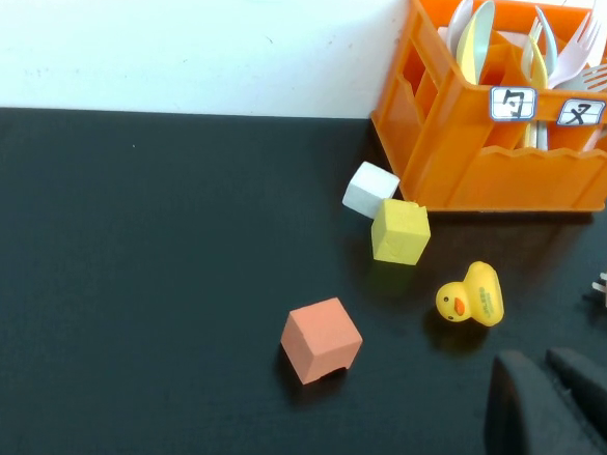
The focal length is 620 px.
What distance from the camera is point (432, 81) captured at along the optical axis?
21.49 inches

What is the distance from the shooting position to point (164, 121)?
603 millimetres

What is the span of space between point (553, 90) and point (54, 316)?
1.304 feet

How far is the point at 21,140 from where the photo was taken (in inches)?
21.36

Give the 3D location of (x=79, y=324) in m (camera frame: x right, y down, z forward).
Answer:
(-0.152, 0.066, 0.424)

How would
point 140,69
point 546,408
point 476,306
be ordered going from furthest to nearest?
point 140,69, point 476,306, point 546,408

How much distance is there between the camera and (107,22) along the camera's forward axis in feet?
1.748

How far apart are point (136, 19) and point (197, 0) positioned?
0.178ft

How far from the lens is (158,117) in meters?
0.606

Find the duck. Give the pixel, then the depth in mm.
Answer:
(470, 296), 482 mm

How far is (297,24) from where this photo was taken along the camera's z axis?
0.577 m

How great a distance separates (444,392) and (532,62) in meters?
0.276

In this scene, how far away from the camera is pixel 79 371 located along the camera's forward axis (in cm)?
40.0

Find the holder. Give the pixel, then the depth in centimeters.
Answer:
[496, 157], 54.3 centimeters

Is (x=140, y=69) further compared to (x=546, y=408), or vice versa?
(x=140, y=69)

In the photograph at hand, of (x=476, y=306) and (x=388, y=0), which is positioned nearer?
(x=476, y=306)

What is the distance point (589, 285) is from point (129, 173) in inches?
16.45

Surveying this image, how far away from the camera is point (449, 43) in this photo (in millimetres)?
536

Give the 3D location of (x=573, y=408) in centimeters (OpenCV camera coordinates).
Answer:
(3.8, 2.6, 8.9)
